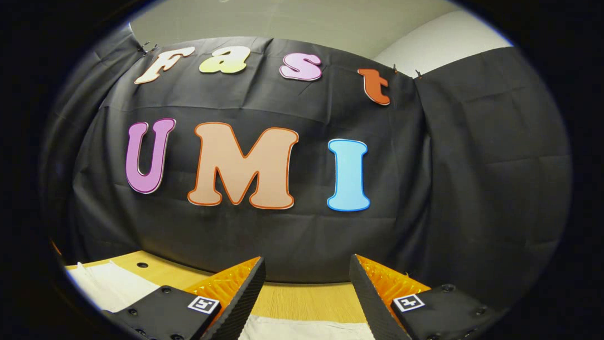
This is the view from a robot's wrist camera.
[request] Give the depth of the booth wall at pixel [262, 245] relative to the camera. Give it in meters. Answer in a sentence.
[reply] In this image, the depth of the booth wall at pixel [262, 245] is roughly 0.541 meters.
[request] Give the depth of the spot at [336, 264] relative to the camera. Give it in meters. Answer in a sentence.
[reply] In this image, the depth of the spot at [336, 264] is roughly 0.557 meters.
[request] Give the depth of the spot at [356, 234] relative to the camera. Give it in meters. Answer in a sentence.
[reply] In this image, the depth of the spot at [356, 234] is roughly 0.583 meters.
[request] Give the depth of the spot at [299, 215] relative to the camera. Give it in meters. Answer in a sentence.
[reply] In this image, the depth of the spot at [299, 215] is roughly 0.568 meters.
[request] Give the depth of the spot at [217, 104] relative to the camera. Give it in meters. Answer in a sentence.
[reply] In this image, the depth of the spot at [217, 104] is roughly 0.592 meters.
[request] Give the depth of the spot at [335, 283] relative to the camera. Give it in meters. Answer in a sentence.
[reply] In this image, the depth of the spot at [335, 283] is roughly 0.557 meters.
